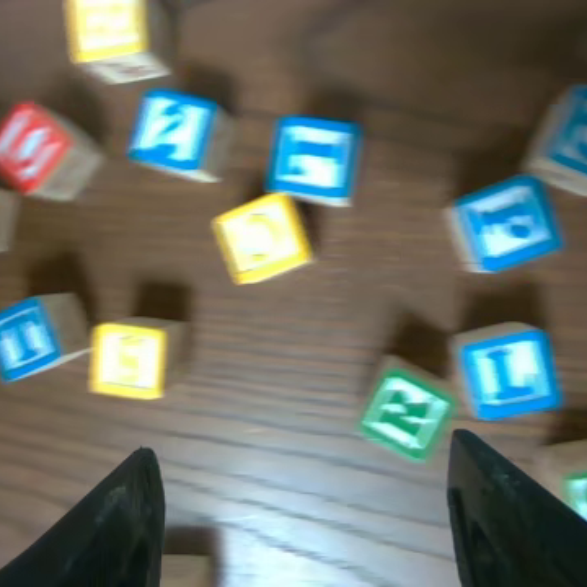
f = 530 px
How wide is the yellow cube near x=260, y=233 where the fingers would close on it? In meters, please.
Around 0.034 meters across.

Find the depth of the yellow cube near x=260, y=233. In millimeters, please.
About 214 millimeters from the camera.

